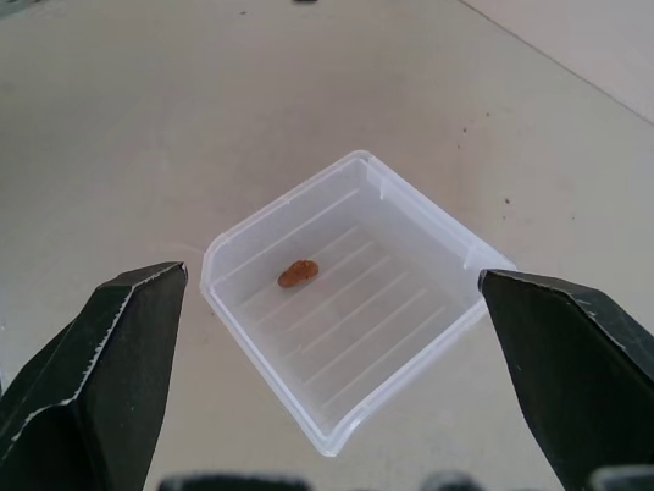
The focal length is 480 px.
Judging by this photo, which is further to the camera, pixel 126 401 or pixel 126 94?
pixel 126 94

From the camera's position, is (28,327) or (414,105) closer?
(28,327)

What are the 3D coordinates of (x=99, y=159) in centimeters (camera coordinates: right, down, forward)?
(-15.6, -5.9, 32.2)

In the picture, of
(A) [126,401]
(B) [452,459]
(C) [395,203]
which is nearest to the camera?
(A) [126,401]

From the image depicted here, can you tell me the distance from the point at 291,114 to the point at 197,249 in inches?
4.85

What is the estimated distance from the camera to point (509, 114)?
331 mm

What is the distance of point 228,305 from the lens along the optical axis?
0.26 metres

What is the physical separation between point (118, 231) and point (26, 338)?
78 mm

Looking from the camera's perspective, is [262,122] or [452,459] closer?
[452,459]

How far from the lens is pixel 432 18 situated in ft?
1.31

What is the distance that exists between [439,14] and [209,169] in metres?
0.24

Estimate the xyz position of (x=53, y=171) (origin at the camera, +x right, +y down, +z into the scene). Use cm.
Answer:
(-18.7, -5.0, 31.7)

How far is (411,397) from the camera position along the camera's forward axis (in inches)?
8.91

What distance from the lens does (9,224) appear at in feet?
0.96

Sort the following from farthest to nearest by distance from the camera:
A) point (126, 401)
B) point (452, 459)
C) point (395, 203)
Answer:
point (395, 203), point (452, 459), point (126, 401)

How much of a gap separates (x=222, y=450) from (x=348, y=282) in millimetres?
104

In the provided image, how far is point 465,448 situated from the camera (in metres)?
0.21

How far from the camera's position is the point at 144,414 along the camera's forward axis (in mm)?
77

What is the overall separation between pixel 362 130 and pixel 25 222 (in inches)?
8.92

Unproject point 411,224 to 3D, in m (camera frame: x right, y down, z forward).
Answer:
(0.048, -0.012, 0.281)

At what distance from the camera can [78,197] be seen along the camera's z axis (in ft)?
1.00

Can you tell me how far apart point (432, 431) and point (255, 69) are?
0.28m

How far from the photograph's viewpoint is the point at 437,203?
285mm
